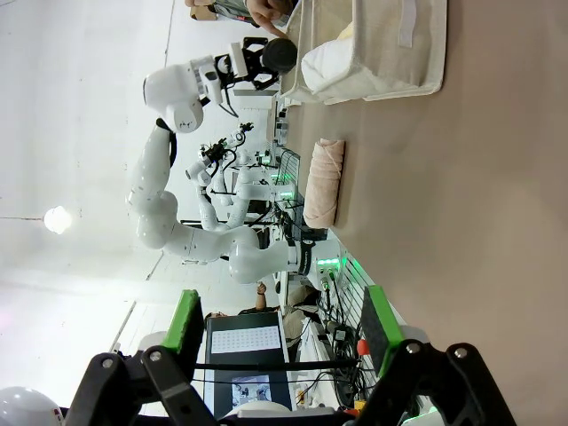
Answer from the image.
- 3D distance between the baskets seen at [382, 53] and the spot at [185, 19]: 5.1 m
- further back: the baskets seen at [382, 53] or the spot at [297, 33]: the spot at [297, 33]
- d(the spot at [166, 13], the spot at [140, 256]): 3.9 m
- the spot at [328, 145] camera distance: 0.7 m
- the spot at [140, 256] depth: 4.9 m
- closer to camera (the spot at [108, 104] vs the spot at [508, 336]): the spot at [508, 336]
- camera depth of the spot at [166, 13]: 4.1 m
- the spot at [185, 19] camera range: 4.2 m
